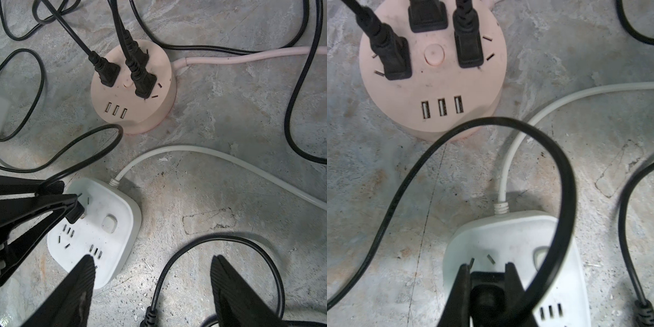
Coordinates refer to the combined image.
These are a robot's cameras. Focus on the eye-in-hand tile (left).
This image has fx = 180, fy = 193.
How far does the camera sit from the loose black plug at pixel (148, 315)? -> From the look of it, the loose black plug at pixel (148, 315) is 186 mm from the camera.
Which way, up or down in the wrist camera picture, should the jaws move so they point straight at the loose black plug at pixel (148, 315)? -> To line up on the loose black plug at pixel (148, 315), the camera view shows the gripper should go down.
